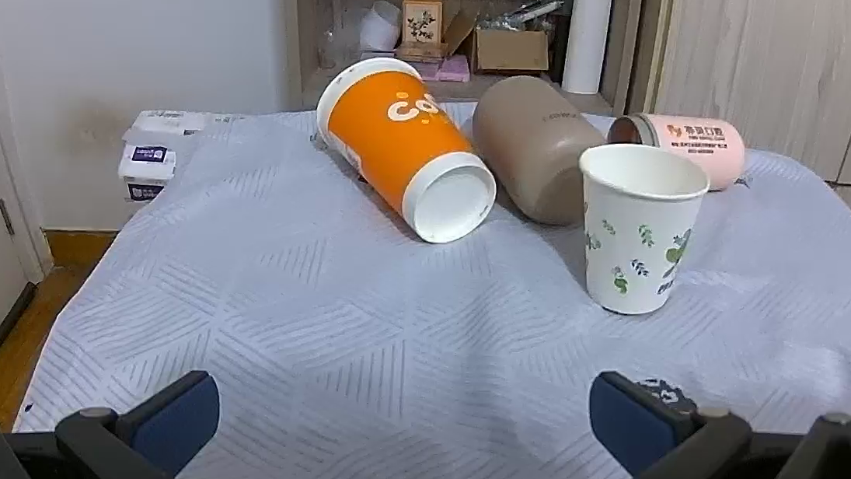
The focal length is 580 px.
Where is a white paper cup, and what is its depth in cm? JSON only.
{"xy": [652, 208], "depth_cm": 26.6}
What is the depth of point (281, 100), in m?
1.17
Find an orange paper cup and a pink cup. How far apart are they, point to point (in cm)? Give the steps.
Orange paper cup: at (380, 117), depth ≈ 37.6 cm
Pink cup: at (712, 145), depth ≈ 39.9 cm
Difference in the image plane ≈ 25.5 cm
Depth difference = 39.9 - 37.6 = 2.3 cm
Distance = sqrt(difference in the image plane^2 + depth difference^2) = sqrt(25.5^2 + 2.3^2) = 25.6 cm
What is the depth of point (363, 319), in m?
0.31
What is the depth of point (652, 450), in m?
0.10
